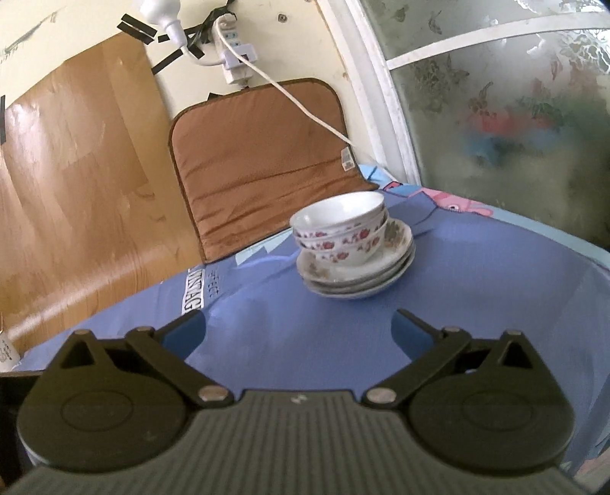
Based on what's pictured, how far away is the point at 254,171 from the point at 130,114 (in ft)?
0.93

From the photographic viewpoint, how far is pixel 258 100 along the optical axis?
506mm

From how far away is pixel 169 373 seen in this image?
0.06 metres

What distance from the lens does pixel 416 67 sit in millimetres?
436

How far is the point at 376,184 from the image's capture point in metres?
0.55

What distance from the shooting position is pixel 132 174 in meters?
0.49

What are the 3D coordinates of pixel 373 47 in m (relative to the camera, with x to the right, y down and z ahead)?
(0.164, -0.429, 0.492)

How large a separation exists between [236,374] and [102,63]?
24.33 inches

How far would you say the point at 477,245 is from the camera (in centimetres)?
24.0

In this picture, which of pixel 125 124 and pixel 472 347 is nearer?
pixel 472 347

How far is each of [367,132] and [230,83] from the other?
0.33m

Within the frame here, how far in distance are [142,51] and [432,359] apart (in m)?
0.65

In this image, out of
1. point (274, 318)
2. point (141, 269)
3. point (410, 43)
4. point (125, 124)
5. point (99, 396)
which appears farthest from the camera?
point (141, 269)

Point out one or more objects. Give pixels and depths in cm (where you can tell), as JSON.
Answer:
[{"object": "brown cushion", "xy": [263, 160], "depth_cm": 54.5}, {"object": "frosted window", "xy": [514, 125]}]

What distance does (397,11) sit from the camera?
0.38 meters

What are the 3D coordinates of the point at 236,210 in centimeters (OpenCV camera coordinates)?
(-12.0, -7.0, 55.7)

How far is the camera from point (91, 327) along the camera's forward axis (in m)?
0.41

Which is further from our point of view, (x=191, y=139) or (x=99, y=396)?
(x=191, y=139)
